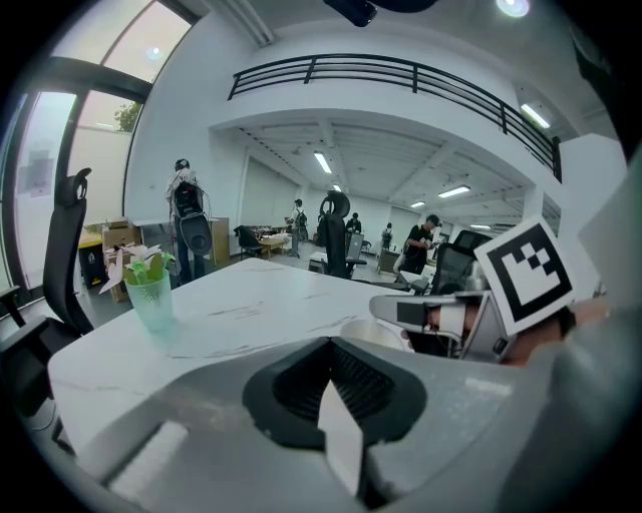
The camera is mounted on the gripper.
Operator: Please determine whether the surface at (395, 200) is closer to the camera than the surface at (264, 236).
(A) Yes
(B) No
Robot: B
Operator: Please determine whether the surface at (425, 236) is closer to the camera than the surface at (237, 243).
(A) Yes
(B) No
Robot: A
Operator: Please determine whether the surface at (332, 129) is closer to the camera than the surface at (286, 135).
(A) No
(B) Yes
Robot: B
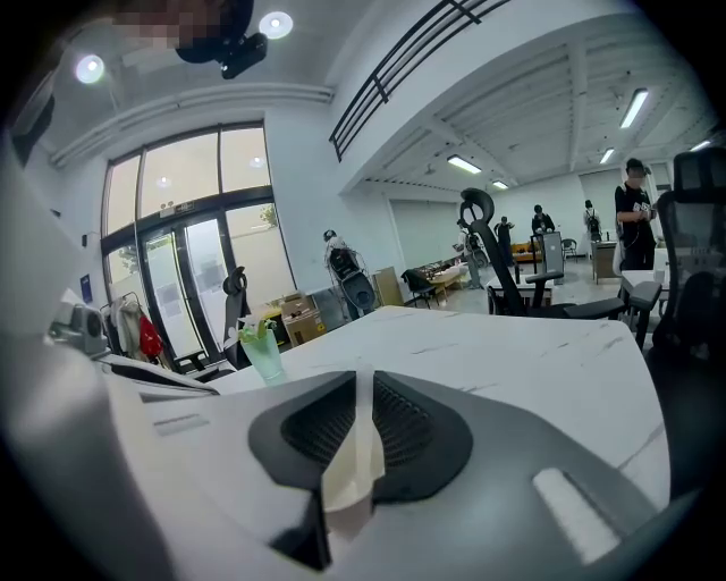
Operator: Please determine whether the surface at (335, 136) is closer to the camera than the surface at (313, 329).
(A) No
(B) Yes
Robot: A
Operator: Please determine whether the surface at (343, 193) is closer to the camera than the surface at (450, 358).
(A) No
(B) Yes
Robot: A
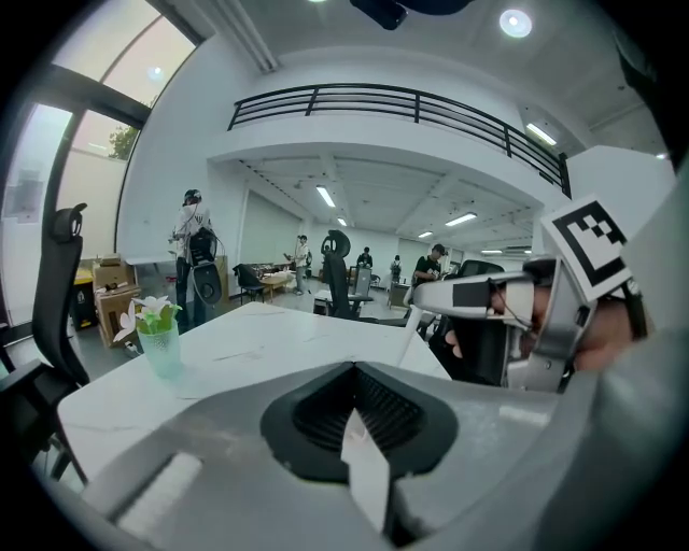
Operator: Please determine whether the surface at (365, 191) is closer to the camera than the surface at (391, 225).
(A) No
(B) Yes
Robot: B
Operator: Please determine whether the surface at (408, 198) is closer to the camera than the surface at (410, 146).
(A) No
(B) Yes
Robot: A
